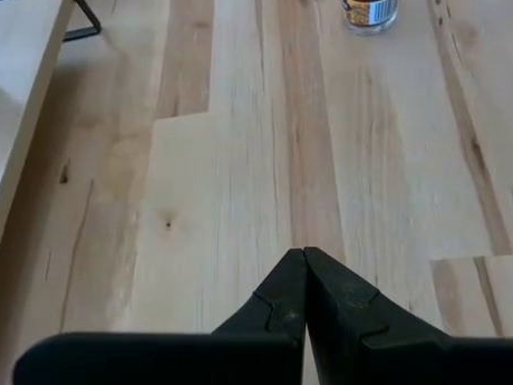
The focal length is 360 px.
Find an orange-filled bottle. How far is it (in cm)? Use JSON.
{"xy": [365, 18], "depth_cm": 25.9}
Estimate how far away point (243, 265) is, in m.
0.215
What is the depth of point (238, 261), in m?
0.217
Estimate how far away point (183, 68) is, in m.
0.298
